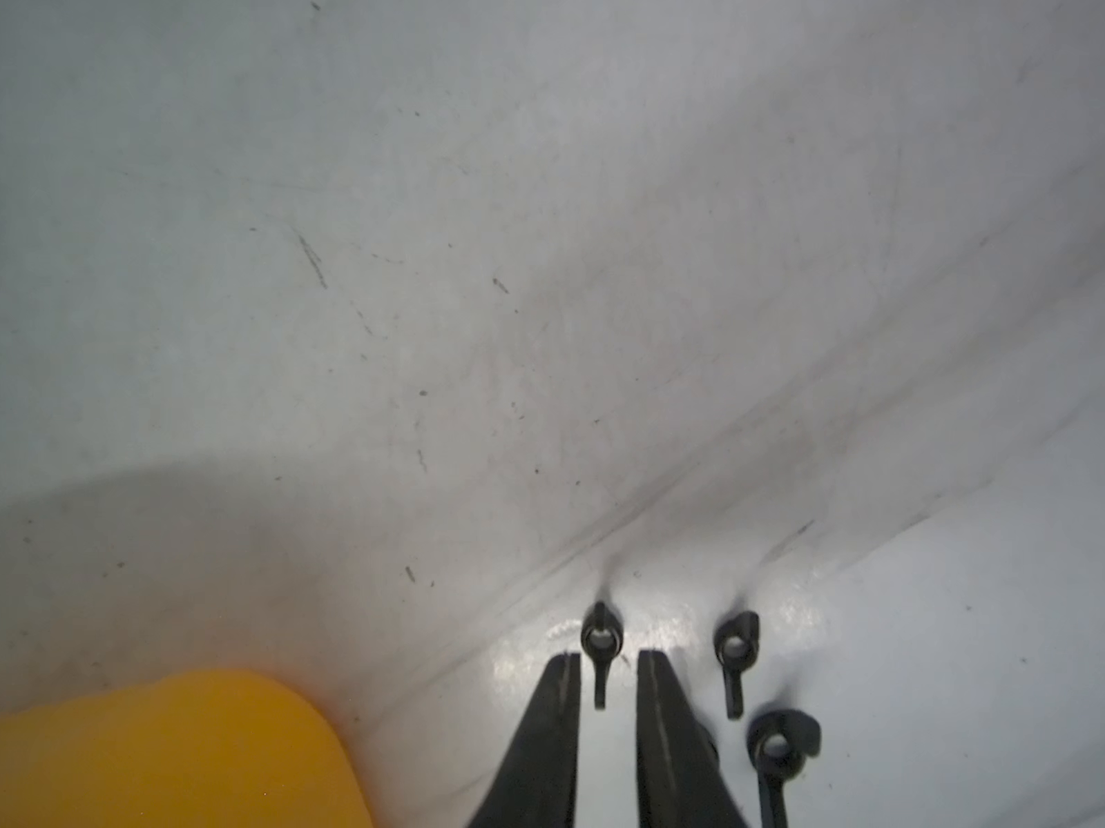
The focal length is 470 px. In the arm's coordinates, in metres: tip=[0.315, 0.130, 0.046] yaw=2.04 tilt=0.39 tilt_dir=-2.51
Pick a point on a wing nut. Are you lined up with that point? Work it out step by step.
Wing nut: pixel (600, 635)
Where the gripper would land: (624, 601)
Offset right in the picture ~ -0.007 m
Offset up in the picture ~ -0.009 m
Picture right, in the arm's axes = (cos(yaw), sin(yaw)) = (cos(2.04), sin(2.04)) = (-0.452, 0.892)
Picture up, in the arm's axes = (-sin(yaw), cos(yaw)) = (-0.892, -0.452)
Move = offset right * picture right + offset up * picture up = -0.007 * (-0.452, 0.892) + (-0.009) * (-0.892, -0.452) = (0.011, -0.002) m
Goal = tip + move = (0.315, 0.130) + (0.011, -0.002) = (0.326, 0.128) m
Length of the move = sqrt(0.011**2 + (-0.002)**2) = 0.011 m
Lined up (within 0.02 m)? 0.011 < 0.02, so yes
